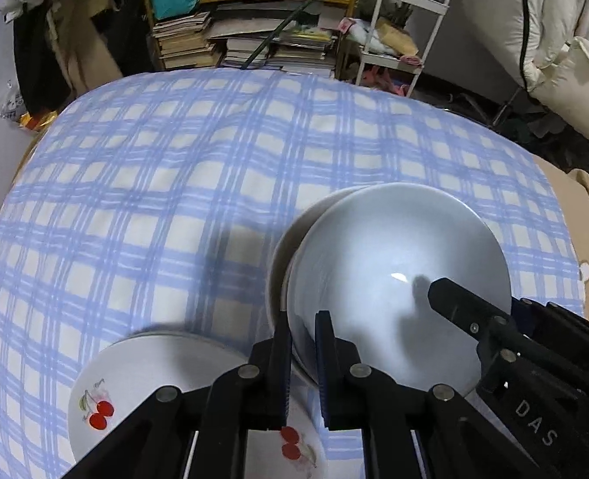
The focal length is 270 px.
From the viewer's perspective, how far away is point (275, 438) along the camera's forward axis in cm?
14.3

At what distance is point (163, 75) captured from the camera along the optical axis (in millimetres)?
325

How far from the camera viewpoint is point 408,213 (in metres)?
0.13

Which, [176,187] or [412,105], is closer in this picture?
[176,187]

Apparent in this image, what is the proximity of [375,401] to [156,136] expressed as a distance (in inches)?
12.17

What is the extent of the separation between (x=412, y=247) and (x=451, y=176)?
0.570ft

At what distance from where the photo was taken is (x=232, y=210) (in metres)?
0.21

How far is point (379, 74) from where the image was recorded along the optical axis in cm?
92.0

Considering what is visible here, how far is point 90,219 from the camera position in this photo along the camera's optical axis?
0.20 meters

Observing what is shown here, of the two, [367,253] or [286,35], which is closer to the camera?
[367,253]

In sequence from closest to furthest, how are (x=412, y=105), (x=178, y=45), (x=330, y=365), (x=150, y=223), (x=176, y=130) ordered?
(x=330, y=365) → (x=150, y=223) → (x=176, y=130) → (x=412, y=105) → (x=178, y=45)

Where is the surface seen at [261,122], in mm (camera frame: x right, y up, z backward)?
(-35, 123, -261)

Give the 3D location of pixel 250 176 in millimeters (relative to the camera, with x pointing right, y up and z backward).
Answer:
(-39, 56, -231)

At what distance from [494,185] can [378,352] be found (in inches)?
10.52

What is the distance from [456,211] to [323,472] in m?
0.18

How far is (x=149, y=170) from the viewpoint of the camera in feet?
0.77

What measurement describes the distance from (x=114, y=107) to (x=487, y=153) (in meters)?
0.53

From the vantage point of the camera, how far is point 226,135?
24.8 cm

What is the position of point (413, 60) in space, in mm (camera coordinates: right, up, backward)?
(318, 495, -557)

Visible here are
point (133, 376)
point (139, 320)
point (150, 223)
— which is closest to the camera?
point (133, 376)

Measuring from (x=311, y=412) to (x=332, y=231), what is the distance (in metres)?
0.13

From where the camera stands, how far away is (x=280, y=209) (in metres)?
0.22
